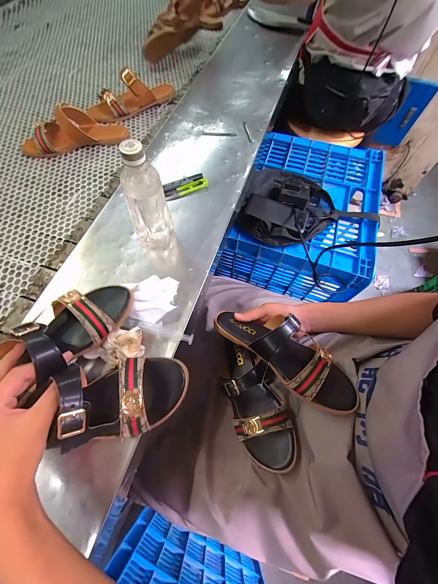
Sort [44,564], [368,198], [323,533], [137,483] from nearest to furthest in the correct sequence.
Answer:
[44,564]
[323,533]
[137,483]
[368,198]

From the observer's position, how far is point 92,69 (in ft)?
2.484

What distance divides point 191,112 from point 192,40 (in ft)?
1.409

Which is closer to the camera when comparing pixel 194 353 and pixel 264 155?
pixel 194 353

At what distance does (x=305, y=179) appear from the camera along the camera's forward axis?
0.644 m

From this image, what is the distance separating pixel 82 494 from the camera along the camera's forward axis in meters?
0.300

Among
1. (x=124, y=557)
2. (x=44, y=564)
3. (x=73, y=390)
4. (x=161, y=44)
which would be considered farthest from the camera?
(x=161, y=44)

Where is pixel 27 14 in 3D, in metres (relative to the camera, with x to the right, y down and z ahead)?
(-0.704, -1.021, 0.870)

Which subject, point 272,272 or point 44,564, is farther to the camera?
point 272,272

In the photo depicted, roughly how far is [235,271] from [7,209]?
56.0 cm

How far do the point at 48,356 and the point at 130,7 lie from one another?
1372mm

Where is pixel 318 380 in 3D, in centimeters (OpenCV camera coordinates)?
(13.9, 12.4, 33.1)

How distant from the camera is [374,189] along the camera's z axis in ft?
2.153

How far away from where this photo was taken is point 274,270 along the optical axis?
2.177 feet

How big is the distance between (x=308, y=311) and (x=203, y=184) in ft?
1.123

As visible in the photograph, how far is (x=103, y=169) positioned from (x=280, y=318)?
1.729 ft

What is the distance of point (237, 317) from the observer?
45.1 centimetres

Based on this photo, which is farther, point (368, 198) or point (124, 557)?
point (368, 198)

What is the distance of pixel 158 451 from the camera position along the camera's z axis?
0.398 metres

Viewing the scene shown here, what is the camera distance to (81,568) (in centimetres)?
21.9

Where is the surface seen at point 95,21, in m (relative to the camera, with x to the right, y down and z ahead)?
(-0.455, -1.000, 0.873)

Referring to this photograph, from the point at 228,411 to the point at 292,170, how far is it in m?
0.646

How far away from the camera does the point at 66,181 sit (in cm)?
53.6
